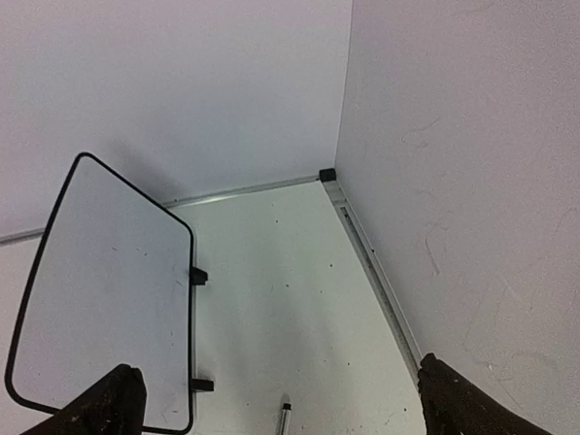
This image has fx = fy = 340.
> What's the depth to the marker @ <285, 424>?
About 33.4 cm from the camera.
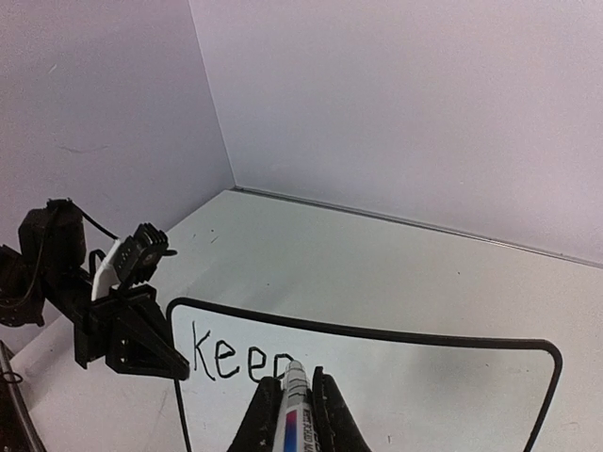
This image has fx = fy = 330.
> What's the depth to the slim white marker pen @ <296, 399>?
About 8.0 cm from the camera.
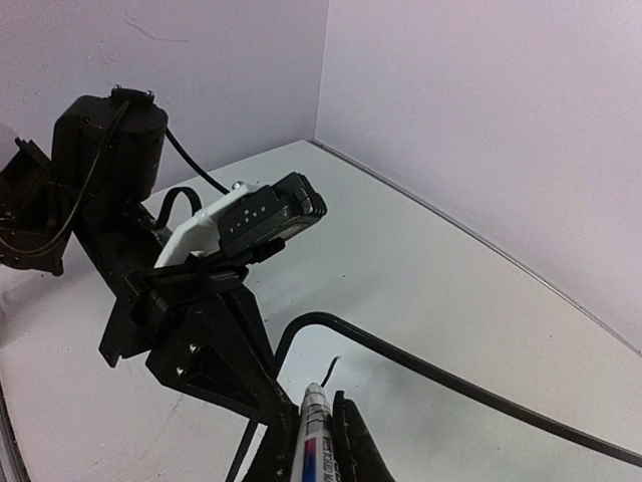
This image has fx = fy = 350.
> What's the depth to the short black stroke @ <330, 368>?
About 35.9 cm from the camera.
